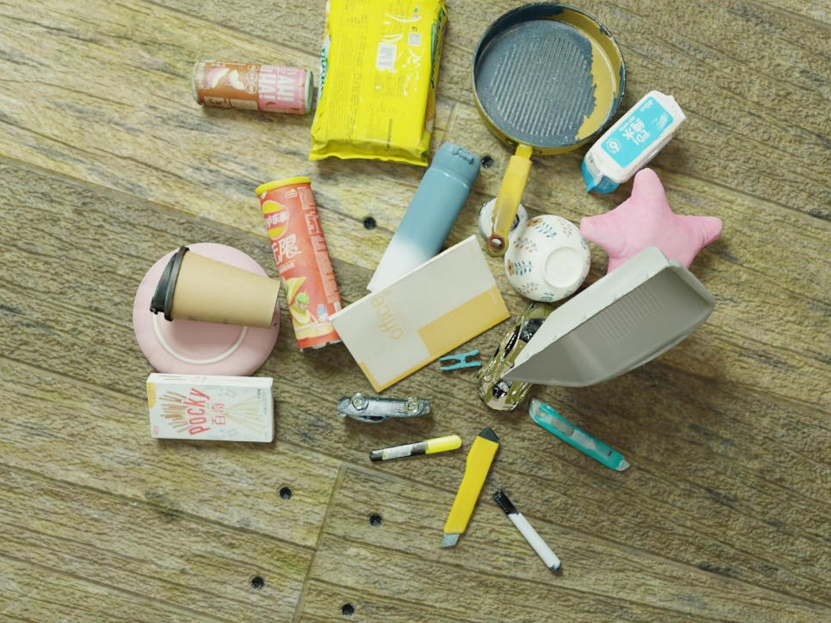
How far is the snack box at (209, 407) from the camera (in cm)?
102.1
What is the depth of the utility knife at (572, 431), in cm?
105.8
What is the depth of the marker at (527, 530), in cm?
105.4
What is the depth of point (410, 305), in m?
1.00
